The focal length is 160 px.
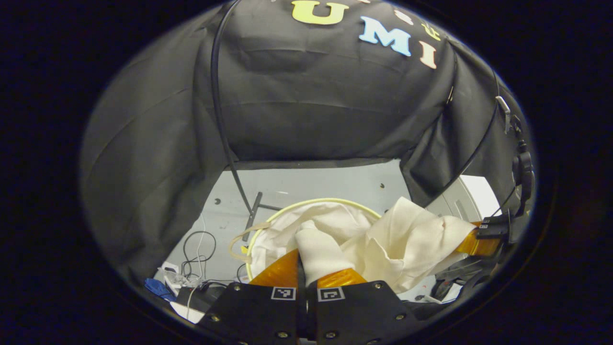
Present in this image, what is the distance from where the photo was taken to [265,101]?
28.4 cm

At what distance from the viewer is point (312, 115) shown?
1.061 feet

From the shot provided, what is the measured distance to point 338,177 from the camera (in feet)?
1.344

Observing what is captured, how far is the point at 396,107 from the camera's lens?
315 millimetres

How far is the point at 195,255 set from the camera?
0.782ft

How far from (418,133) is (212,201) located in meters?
0.651

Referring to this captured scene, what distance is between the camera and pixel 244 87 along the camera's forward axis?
0.250 meters

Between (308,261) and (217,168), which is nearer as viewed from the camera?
(308,261)

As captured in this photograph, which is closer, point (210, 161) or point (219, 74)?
point (219, 74)

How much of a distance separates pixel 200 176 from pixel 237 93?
0.758 ft

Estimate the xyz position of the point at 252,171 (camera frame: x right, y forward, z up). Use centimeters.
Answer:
(-14.8, 40.2, 1.2)

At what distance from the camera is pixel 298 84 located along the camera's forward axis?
26.2 cm

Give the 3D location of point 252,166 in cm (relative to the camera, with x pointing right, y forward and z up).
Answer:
(-15.0, 40.4, 2.7)

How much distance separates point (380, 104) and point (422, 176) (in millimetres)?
282

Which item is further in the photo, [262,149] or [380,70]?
[262,149]

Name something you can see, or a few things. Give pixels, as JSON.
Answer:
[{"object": "laundry hamper", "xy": [306, 202]}]

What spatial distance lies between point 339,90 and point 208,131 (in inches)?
12.23

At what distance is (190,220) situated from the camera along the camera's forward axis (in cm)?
27.8
